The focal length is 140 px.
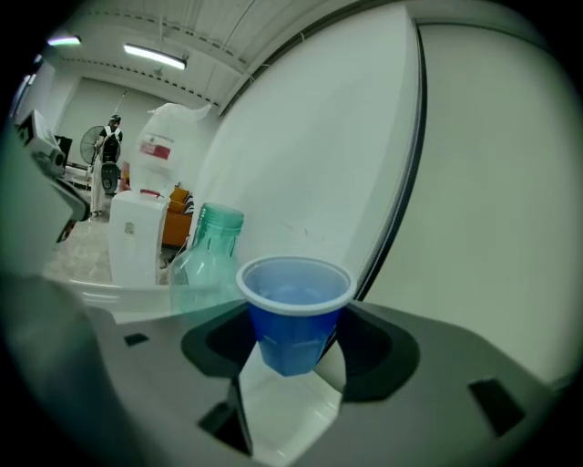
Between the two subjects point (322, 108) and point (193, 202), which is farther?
point (193, 202)

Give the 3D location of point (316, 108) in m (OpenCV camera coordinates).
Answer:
(0.051, -0.299, 0.267)

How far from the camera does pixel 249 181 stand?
42.8cm

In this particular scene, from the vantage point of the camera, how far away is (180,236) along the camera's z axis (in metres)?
1.47

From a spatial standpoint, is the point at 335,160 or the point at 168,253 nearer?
the point at 335,160

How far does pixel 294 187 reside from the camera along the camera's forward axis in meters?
0.26

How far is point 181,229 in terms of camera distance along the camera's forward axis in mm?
1455

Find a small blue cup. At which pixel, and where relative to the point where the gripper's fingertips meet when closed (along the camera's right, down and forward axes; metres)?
[293, 311], offset (0.006, -0.017, -0.049)

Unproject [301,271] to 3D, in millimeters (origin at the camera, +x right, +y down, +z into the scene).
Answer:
(5, 30, 103)

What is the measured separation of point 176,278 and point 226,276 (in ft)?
0.25

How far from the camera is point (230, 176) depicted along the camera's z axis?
59.6cm

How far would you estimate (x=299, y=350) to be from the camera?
7.4 centimetres

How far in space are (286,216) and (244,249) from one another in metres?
0.17

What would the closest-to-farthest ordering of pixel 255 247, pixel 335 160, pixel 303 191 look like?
pixel 335 160, pixel 303 191, pixel 255 247

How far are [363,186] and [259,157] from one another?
0.38m

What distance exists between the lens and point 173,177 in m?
2.49

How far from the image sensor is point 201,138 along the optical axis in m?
2.54

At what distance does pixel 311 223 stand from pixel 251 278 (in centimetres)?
14.7

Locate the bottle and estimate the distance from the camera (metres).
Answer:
(208, 260), 0.168 metres
